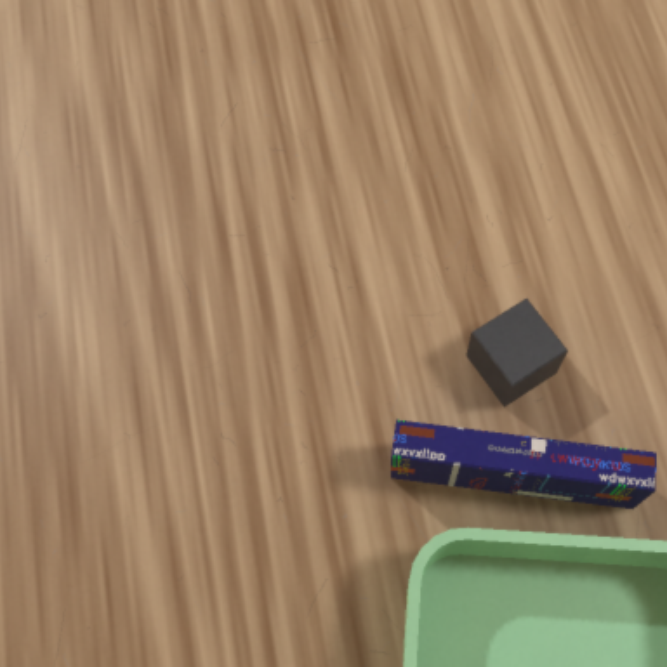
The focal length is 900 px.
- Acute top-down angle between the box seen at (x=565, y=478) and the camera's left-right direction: 9°
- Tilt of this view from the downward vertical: 23°
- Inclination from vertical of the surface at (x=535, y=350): 90°
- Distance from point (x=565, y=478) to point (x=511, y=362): 4.8cm
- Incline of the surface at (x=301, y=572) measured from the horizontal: 0°
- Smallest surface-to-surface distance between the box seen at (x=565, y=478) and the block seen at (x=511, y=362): 2.0cm
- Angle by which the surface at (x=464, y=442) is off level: 0°
